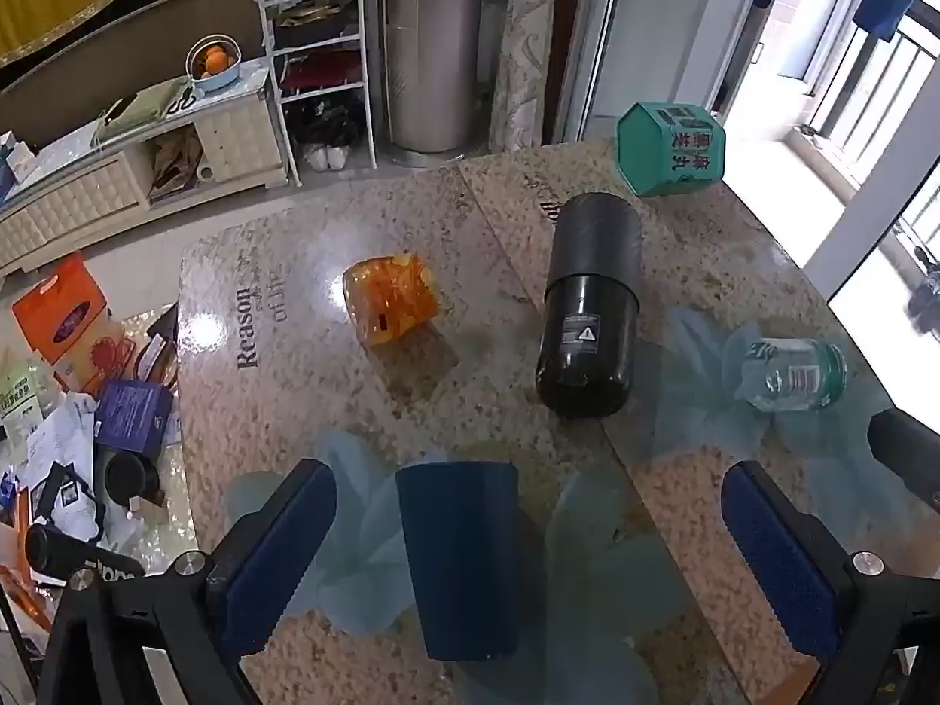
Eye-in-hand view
Starting a slow upward pan at the bottom of the picture, which would a viewer see before the other: the black cylinder @ 587,303 or the dark blue cup? Answer in JSON. -> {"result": "the dark blue cup"}
Scanning sideways across the image, starting from which edge, left or right, would the teal box @ 670,148 turn up later? Answer in JSON. -> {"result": "left"}
